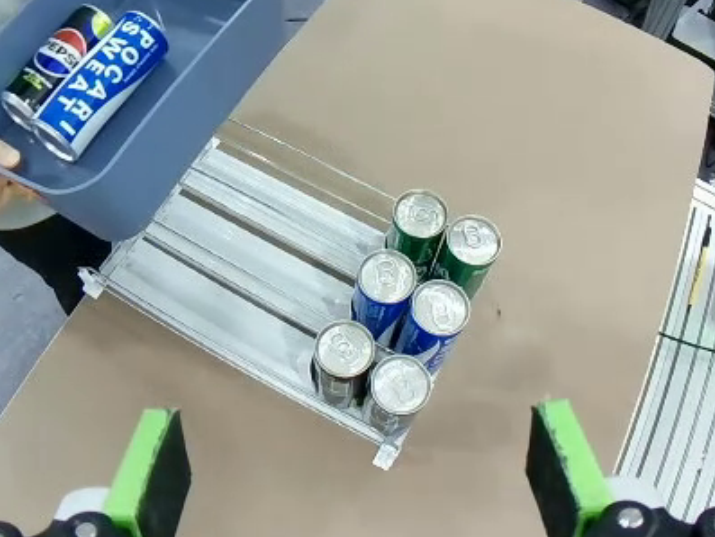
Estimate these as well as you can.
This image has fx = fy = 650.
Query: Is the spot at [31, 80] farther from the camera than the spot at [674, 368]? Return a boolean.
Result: False
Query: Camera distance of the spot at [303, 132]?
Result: Roughly 31.3 in.
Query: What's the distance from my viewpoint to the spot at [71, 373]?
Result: I'd estimate 25.4 in.
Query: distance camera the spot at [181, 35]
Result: Roughly 23.0 in.
